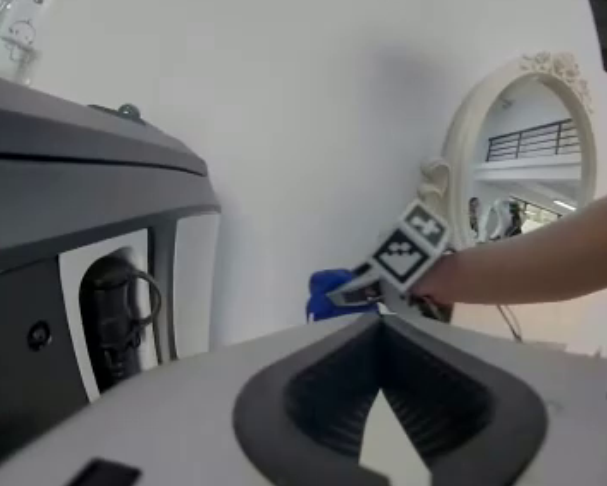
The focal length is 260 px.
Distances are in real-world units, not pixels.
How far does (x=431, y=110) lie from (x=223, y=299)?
66.9 centimetres

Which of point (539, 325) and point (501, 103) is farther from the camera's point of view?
point (539, 325)

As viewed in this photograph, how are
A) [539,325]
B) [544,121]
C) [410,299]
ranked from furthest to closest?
1. [539,325]
2. [544,121]
3. [410,299]

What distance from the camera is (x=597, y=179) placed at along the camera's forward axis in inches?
17.05

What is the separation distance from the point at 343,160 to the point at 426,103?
0.237 meters

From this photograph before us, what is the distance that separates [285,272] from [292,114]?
35.7 centimetres

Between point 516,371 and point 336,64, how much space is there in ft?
2.010

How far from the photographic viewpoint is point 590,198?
0.457 metres

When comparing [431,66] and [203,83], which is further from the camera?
[203,83]

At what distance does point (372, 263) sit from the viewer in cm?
30.4

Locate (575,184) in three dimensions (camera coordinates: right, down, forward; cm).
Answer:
(80.0, -13.8, 48.9)

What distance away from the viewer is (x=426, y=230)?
0.276 m

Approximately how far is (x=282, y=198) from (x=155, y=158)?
0.373 meters

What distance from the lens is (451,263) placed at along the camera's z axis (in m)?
0.288

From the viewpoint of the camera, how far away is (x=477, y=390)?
58mm

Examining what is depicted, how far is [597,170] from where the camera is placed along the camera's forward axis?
0.427 metres

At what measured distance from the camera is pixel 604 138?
39.6 cm

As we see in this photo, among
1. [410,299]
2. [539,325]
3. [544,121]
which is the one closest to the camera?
[410,299]

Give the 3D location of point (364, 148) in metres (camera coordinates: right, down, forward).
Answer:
(0.128, -0.206, 0.531)

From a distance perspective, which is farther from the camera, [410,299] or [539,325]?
[539,325]

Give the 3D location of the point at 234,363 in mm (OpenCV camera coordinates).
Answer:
(-23, 38, 83)

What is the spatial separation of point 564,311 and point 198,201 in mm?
970

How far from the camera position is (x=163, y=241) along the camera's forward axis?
21.3 cm
